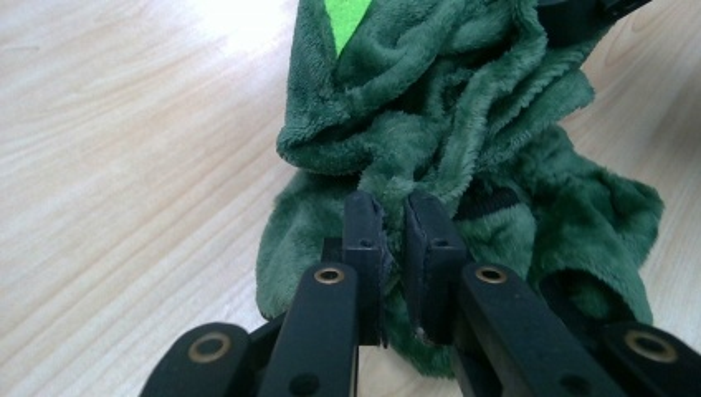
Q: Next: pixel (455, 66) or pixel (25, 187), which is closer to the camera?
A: pixel (455, 66)
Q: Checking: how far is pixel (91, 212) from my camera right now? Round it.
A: 18cm
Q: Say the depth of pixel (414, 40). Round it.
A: 12cm
